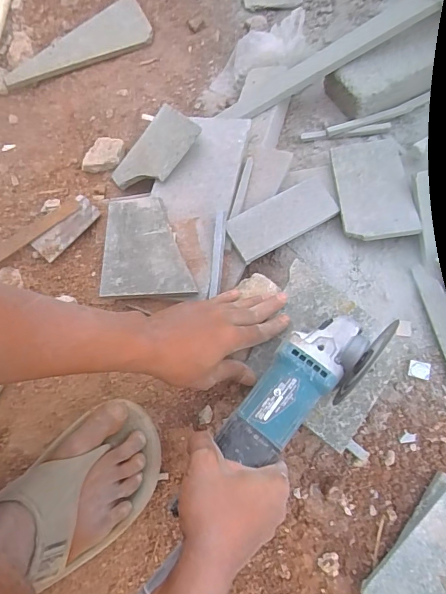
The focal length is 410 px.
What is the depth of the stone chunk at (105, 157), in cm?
70.5
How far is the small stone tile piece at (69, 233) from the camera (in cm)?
63.9
